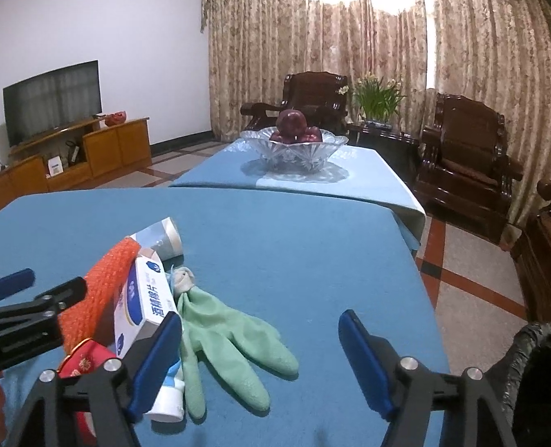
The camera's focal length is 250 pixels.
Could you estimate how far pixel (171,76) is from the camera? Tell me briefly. Approximately 2.83 m.
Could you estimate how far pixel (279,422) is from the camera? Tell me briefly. Approximately 0.14 m.
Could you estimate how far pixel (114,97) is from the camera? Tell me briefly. Approximately 2.28 m.
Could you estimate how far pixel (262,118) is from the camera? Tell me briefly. Approximately 2.39 m.
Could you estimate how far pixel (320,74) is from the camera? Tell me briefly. Approximately 2.33 m.
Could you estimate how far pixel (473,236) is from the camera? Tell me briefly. Approximately 1.36 m.
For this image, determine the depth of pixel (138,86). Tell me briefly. Around 2.50 m.
